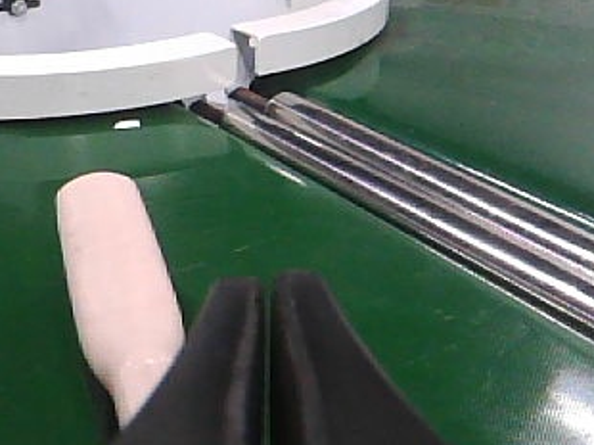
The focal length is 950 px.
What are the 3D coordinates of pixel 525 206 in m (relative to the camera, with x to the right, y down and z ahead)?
(0.134, -0.010, 0.564)

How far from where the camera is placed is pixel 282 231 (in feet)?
1.711

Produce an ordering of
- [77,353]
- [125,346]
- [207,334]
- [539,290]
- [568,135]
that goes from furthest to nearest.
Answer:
[568,135], [539,290], [77,353], [125,346], [207,334]

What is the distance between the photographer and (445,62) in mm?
806

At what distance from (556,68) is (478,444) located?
19.68 inches

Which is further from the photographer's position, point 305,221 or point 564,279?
point 305,221

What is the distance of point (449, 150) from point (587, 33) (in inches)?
13.46

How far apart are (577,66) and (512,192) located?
0.906ft

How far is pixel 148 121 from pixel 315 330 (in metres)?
0.556

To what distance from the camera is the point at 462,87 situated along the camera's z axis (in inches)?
29.50

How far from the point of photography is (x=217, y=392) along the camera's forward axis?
0.090 m

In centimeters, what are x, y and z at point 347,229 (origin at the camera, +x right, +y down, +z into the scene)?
(2.8, 0.4, 52.7)

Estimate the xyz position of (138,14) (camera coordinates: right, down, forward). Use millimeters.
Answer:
(-193, -255, 1136)

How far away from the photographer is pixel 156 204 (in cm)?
54.0

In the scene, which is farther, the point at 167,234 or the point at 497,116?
the point at 497,116

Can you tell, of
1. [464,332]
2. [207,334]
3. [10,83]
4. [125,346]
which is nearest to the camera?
[207,334]

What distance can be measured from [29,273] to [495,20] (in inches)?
24.03

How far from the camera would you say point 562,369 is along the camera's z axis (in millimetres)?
426

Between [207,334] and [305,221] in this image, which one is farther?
[305,221]

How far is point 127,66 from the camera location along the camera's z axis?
2.075 feet

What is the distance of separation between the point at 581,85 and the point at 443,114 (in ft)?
0.471

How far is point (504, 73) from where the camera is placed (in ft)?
2.570

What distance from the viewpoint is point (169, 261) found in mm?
486
